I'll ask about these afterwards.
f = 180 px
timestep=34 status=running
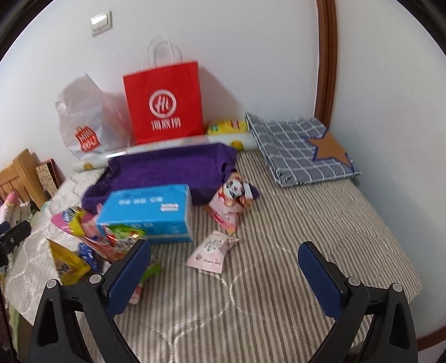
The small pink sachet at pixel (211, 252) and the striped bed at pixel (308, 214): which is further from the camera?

striped bed

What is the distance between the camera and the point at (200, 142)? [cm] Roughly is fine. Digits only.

50

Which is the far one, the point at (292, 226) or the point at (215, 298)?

point at (292, 226)

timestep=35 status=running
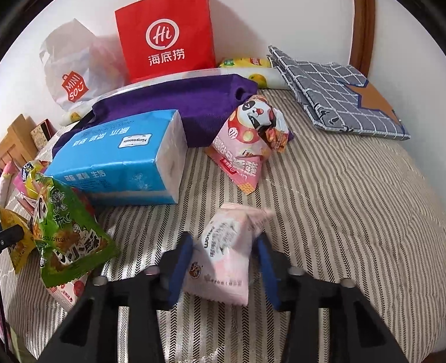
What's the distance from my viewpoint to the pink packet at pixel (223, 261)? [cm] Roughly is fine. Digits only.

9

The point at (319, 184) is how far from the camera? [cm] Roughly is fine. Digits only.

16

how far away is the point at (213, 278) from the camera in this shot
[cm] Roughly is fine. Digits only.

9

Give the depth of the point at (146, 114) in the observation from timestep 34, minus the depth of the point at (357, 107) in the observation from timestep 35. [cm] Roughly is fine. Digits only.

25

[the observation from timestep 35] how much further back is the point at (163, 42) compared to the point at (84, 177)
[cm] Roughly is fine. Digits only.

19

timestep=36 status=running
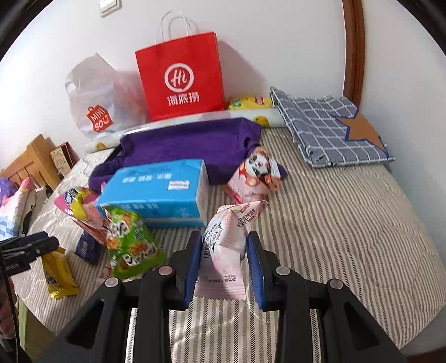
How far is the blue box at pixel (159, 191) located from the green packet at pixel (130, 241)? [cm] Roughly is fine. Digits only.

8

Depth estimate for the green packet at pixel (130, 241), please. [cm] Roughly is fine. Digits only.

14

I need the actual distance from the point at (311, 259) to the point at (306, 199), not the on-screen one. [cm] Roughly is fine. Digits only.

10

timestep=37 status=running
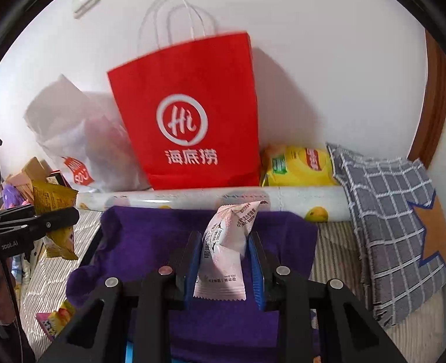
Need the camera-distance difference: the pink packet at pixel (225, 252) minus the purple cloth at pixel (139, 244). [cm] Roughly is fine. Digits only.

-17

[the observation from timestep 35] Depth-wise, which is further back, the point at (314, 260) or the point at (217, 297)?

point at (314, 260)

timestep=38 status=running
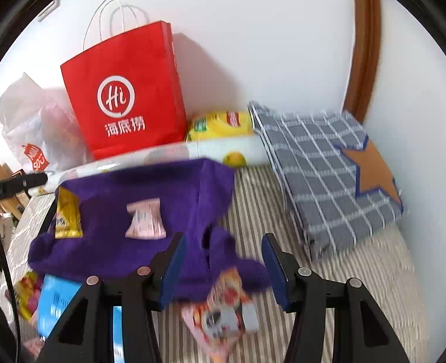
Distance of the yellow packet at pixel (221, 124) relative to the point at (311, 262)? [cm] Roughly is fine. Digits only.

30

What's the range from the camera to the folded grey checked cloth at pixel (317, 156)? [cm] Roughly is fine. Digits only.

29

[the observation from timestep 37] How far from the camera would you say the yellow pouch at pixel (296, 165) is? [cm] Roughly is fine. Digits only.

31

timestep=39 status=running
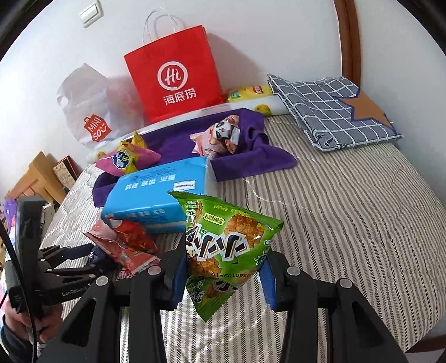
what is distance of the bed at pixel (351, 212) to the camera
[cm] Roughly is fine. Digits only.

19

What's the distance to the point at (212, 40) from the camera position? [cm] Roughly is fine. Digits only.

42

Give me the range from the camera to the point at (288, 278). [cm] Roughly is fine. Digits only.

7

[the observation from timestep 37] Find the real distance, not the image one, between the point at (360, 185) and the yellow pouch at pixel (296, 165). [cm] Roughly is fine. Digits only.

13

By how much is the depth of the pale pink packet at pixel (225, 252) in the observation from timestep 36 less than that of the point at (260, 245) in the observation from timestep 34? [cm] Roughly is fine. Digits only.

16

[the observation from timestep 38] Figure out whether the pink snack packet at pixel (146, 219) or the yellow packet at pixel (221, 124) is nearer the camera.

pink snack packet

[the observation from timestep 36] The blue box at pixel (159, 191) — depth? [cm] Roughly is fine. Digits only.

21

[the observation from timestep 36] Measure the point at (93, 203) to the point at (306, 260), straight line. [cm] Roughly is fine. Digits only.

31

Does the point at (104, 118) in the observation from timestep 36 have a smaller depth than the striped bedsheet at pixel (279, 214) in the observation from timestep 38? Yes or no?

No.

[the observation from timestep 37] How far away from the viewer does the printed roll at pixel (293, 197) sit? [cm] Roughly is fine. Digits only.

26

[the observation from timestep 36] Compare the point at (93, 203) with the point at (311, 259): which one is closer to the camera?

point at (311, 259)

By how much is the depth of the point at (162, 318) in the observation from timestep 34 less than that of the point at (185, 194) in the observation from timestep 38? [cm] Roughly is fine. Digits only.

11

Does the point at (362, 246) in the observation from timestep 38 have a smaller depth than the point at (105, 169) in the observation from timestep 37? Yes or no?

Yes.

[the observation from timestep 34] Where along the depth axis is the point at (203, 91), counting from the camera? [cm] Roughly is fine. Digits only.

57

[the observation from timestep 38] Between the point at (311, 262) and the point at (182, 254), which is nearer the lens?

point at (182, 254)

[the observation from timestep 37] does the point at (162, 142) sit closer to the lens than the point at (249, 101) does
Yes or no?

No.

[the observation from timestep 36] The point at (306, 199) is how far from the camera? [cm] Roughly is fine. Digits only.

25

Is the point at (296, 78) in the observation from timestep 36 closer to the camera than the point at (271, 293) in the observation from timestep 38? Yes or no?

No.

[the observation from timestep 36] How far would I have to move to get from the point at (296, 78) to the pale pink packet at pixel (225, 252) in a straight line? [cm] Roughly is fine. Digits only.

61

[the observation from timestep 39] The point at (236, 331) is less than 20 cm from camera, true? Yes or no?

Yes.

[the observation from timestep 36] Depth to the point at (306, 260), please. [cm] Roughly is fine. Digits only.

18

